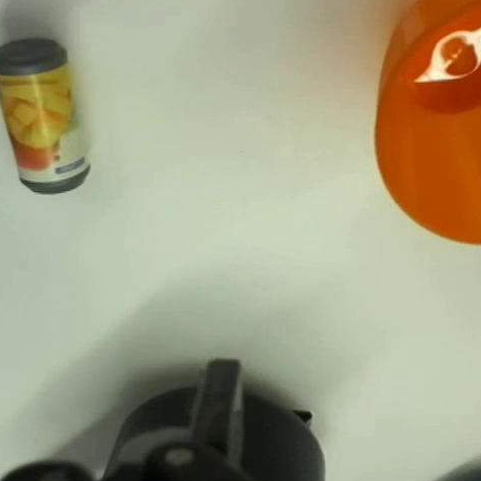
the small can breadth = 2.5 cm
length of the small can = 5.6 cm
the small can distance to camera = 26.1 cm
